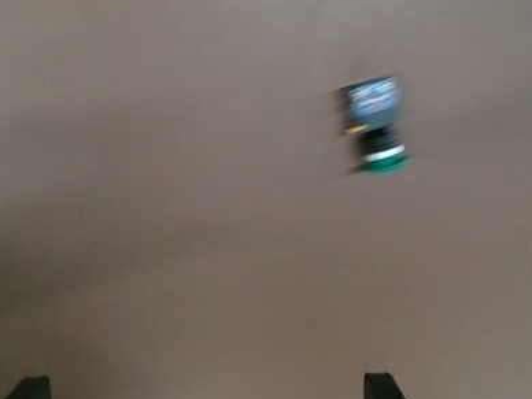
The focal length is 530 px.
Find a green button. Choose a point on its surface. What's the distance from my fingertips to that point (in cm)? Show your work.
Where the fingertips would meet: at (208, 381), depth ~ 16.4 cm
Green button: at (376, 126), depth ~ 44.7 cm
Forward = object depth - fingertip depth = 44.7 - 16.4 = 28.3 cm
Right of the fingertips ~ 12.3 cm
Down from the fingertips ~ -11.2 cm
Distance = sqrt(forward**2 + right**2 + down**2) = sqrt(28.3**2 + 12.3**2 + (-11.2)**2) = 32.8 cm
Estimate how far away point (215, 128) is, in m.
0.458
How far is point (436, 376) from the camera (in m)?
0.550
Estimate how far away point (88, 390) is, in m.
0.505
